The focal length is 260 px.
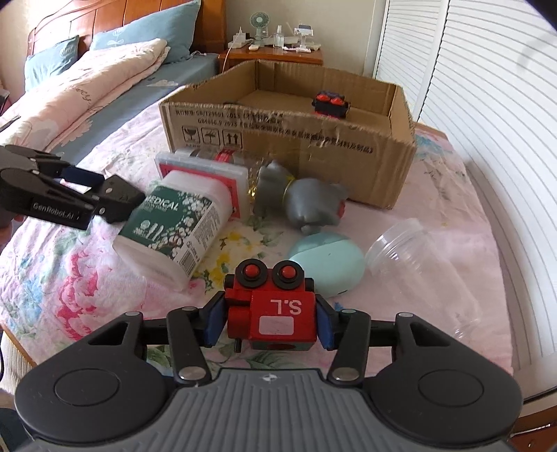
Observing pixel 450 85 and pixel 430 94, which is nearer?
pixel 450 85

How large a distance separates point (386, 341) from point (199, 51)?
4.815ft

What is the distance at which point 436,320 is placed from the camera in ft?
0.538

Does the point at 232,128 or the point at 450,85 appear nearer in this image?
the point at 232,128

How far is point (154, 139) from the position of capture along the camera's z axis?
327mm

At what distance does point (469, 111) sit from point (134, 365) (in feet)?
2.213

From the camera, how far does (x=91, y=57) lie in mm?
793

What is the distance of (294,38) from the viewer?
105.3 cm

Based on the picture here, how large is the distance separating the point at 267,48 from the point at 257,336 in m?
1.337

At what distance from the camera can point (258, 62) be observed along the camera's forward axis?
373 mm

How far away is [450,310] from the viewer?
0.550ft

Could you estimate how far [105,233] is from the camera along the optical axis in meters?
0.216

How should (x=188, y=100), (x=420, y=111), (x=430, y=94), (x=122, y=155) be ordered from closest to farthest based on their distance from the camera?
(x=188, y=100), (x=122, y=155), (x=430, y=94), (x=420, y=111)

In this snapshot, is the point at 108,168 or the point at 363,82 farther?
the point at 363,82

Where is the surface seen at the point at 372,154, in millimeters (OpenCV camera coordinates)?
(85, -69, 195)

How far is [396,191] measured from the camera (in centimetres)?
21.2

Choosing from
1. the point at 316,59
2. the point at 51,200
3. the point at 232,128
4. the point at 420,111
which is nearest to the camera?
the point at 51,200

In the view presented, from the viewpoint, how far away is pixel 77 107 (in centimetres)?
55.1

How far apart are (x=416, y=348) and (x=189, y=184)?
18.4cm

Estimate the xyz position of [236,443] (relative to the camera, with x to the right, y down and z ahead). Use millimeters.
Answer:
(-6, 37, 36)

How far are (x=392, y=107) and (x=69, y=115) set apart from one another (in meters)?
0.824

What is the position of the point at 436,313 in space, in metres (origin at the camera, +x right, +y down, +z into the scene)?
(0.132, 0.059, 0.168)

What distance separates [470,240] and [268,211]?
214 millimetres
